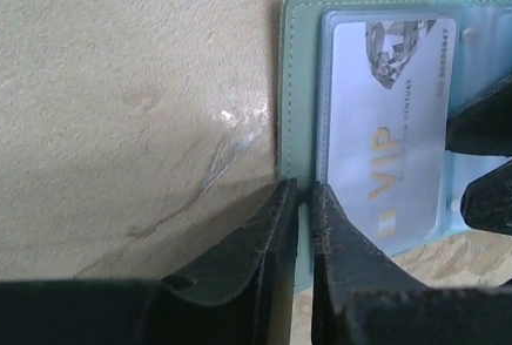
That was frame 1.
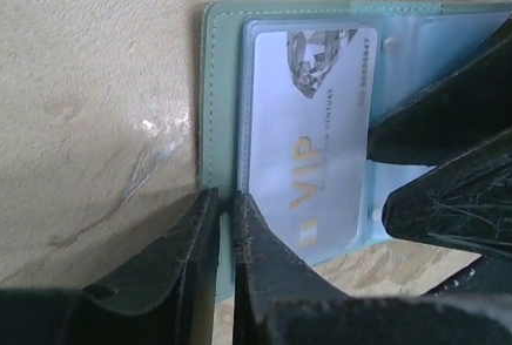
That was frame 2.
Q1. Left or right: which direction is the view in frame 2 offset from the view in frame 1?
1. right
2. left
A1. 1

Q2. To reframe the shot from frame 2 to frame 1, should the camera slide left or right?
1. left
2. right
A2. 1

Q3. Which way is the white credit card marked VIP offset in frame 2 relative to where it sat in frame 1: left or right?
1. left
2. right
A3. 1

